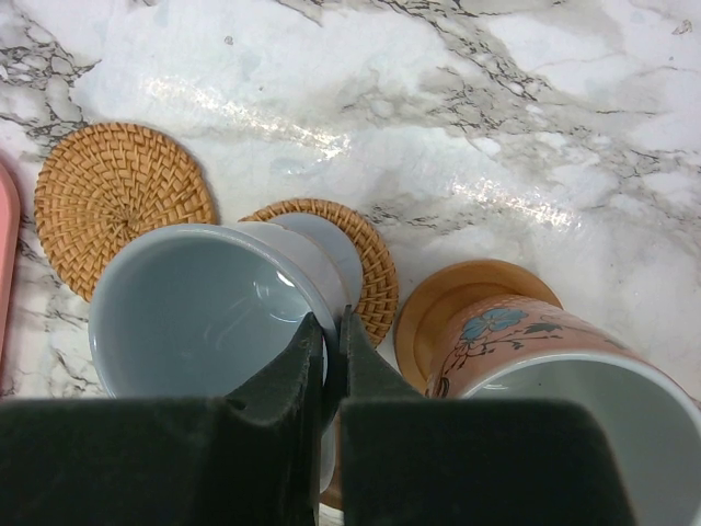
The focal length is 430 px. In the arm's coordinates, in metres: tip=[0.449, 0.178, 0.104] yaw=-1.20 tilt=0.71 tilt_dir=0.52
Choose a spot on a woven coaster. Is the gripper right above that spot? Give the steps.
Woven coaster: pixel (117, 181)
Spot straight below the gripper: (358, 281)
Offset right in the picture ≈ -0.131 m
Offset up in the picture ≈ 0.052 m
Picture right, in the arm's axes = (cos(yaw), sin(yaw)) = (cos(-1.20), sin(-1.20)) = (0.362, -0.932)
Picture up, in the arm's axes = (-sin(yaw), cos(yaw)) = (0.932, 0.362)
Move = offset right × picture right + offset up × picture up = -0.131 × (0.362, -0.932) + 0.052 × (0.932, 0.362) = (0.001, 0.141) m
Goal = tip + move = (0.449, 0.178) + (0.001, 0.141) = (0.450, 0.319) m
Distance to move = √(0.001² + 0.141²) = 0.141 m
Lined up (within 0.02 m)? 0.141 ≥ 0.02, so no
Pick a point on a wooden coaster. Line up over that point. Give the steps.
Wooden coaster: pixel (458, 285)
Spot straight below the gripper: (358, 281)
Offset right in the picture ≈ 0.050 m
Offset up in the picture ≈ -0.003 m
Picture right, in the arm's axes = (cos(yaw), sin(yaw)) = (cos(-1.20), sin(-1.20)) = (0.362, -0.932)
Picture up, in the arm's axes = (-sin(yaw), cos(yaw)) = (0.932, 0.362)
Move = offset right × picture right + offset up × picture up = 0.050 × (0.362, -0.932) + (-0.003) × (0.932, 0.362) = (0.015, -0.048) m
Goal = tip + move = (0.449, 0.178) + (0.015, -0.048) = (0.464, 0.130) m
Distance to move = √(0.015² + (-0.048)²) = 0.050 m
Lined up before moving (within 0.02 m)? 0.050 ≥ 0.02, so no
